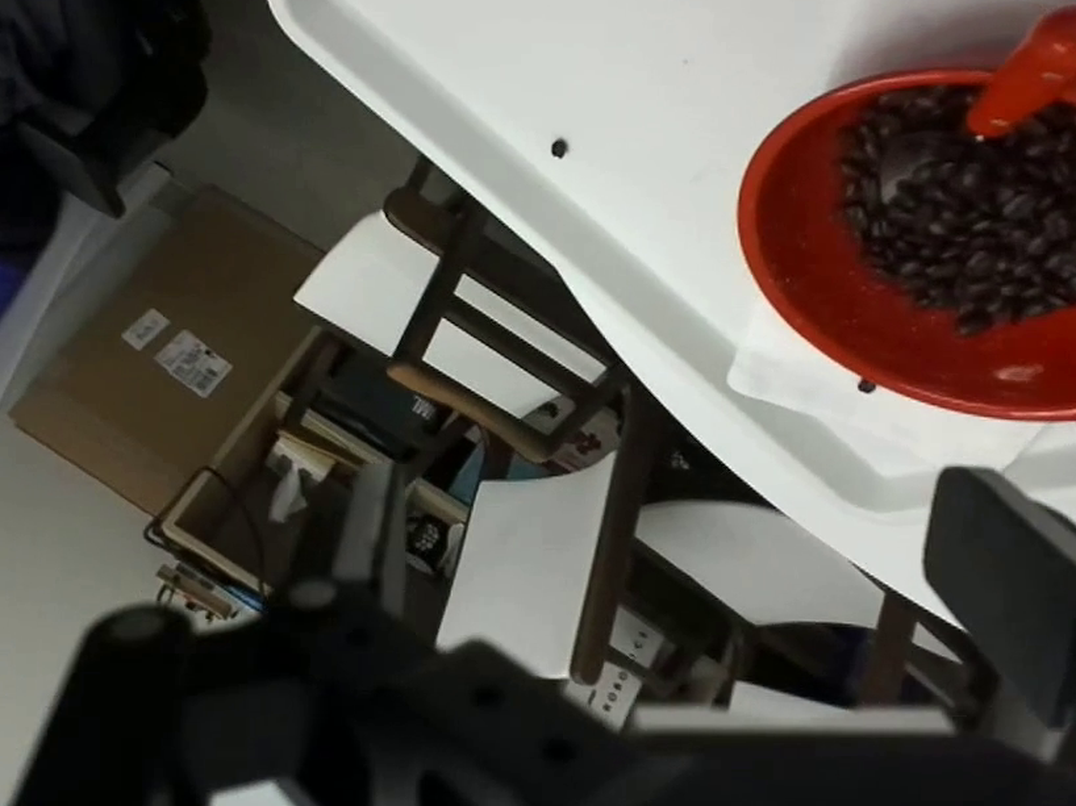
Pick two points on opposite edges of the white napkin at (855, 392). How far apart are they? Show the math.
Actual size ≈ 13.5 cm
Edge pixels: (742, 343), (1011, 460)
Apparent size = √((1011 - 742)² + (460 - 343)²) = 293 px
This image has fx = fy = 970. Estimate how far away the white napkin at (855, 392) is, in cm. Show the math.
Distance = focal length · actual size / apparent size = 970 · 13.5 / 293 = 44.7 cm
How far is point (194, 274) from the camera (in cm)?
204.1
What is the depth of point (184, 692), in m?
0.097
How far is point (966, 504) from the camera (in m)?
0.150
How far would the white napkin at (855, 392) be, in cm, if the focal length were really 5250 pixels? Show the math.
Distance = focal length · actual size / apparent size = 5250 · 13.5 / 293 = 241.9 cm
